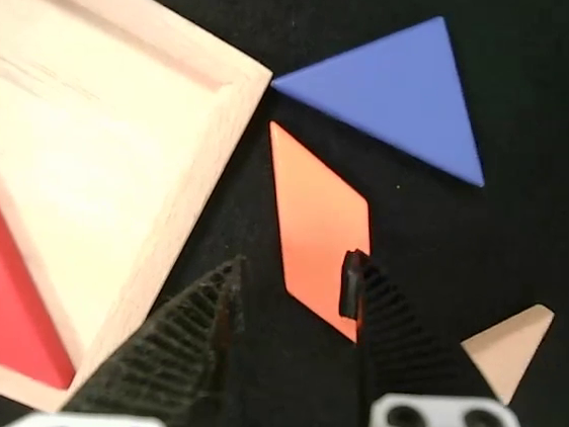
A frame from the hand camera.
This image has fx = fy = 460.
[request] What depth would a depth sensor at the camera report for the orange parallelogram seen at (319, 223)? In inches, please.
[reply] 5.3 in.
[request] Of the small tan triangle seen at (510, 348) and the dark blue triangle seen at (394, 90), which sits deeper in the scene?
[reply] The small tan triangle.
[request] Camera-to-surface at (152, 126) range? In inches, please.
[reply] 5.1 in.
[request] Between the orange parallelogram seen at (319, 223) and the dark blue triangle seen at (394, 90), what's the distance? In inches, please.
[reply] 1.7 in.
